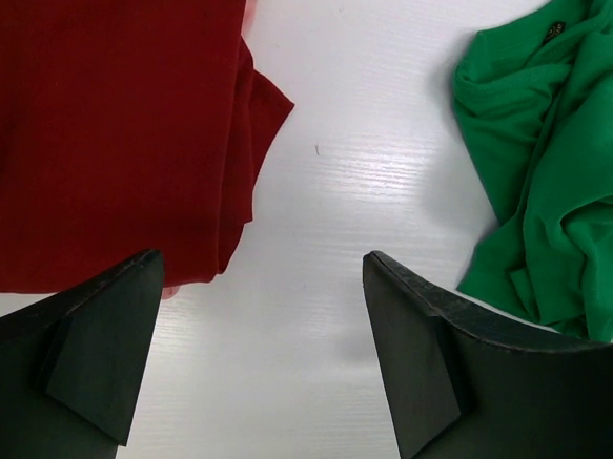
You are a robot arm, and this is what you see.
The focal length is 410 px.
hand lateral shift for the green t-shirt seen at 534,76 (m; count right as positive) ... +0.175
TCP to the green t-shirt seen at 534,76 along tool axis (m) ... 0.157
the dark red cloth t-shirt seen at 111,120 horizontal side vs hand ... left
